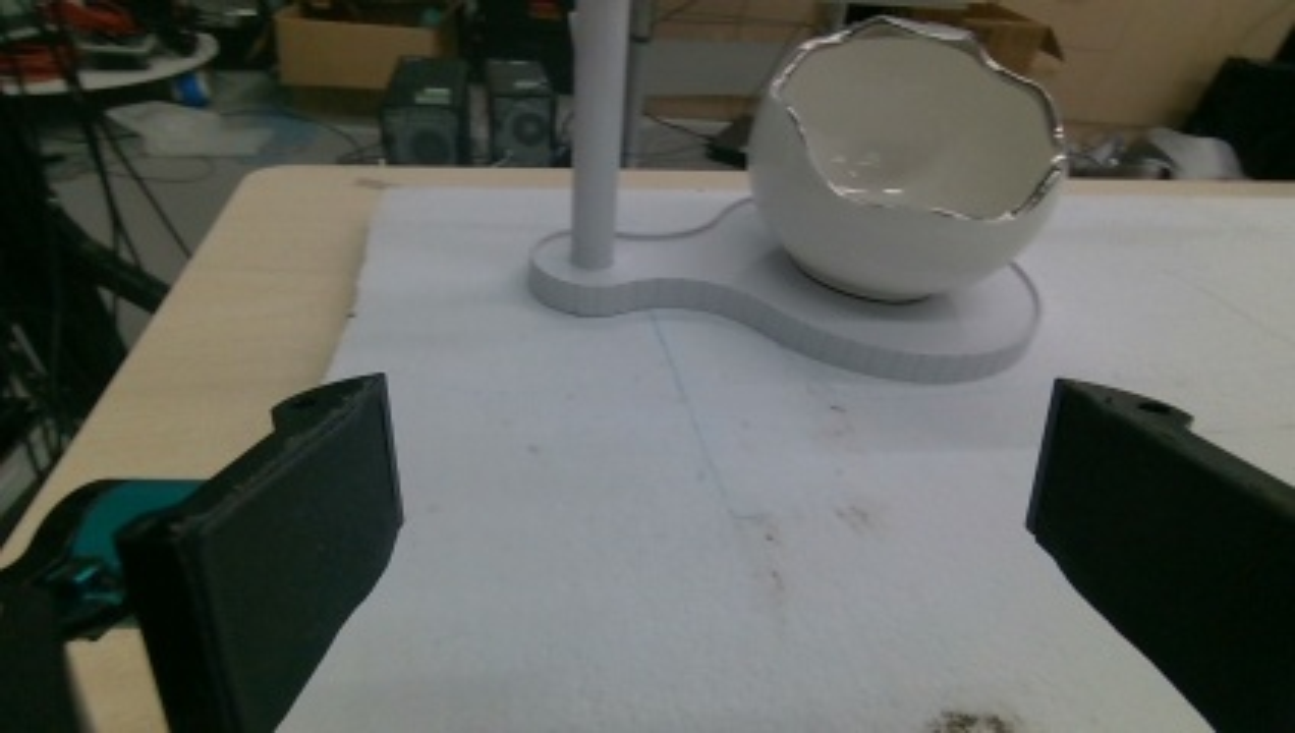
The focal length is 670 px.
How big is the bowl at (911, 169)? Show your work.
Actual span ≈ 13.1 cm
Edge pixels: (780, 70), (1019, 252)
Apparent span = sqrt((1019 - 780)^2 + (252 - 70)^2) = 300 px
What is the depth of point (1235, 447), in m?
0.27
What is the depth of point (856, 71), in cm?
32.1
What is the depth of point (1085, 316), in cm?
34.7
